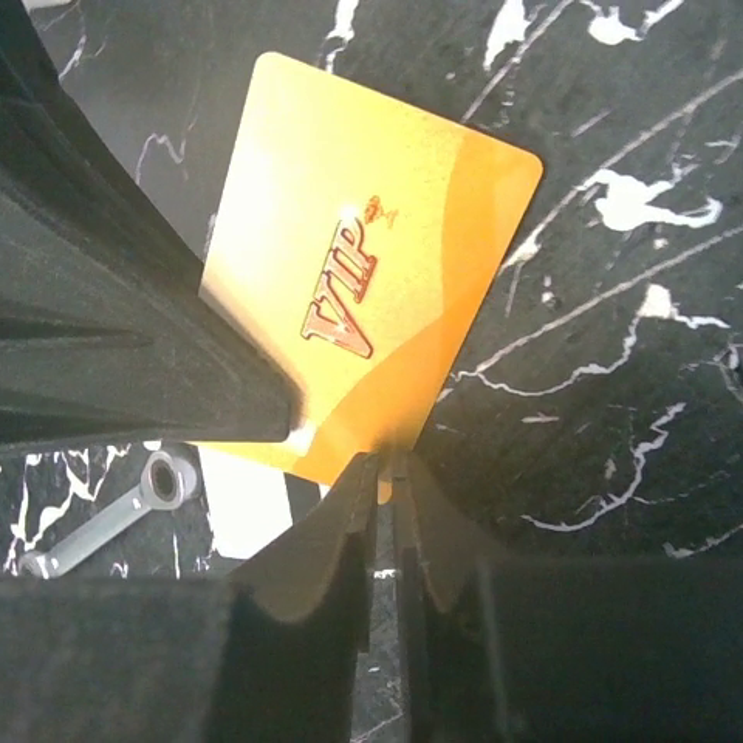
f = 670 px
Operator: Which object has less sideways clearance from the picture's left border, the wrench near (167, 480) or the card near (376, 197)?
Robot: the wrench
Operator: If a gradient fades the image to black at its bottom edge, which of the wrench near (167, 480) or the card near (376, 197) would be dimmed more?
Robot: the wrench
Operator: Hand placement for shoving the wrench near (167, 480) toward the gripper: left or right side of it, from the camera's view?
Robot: left
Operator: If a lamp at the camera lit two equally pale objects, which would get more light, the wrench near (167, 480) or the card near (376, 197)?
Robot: the card
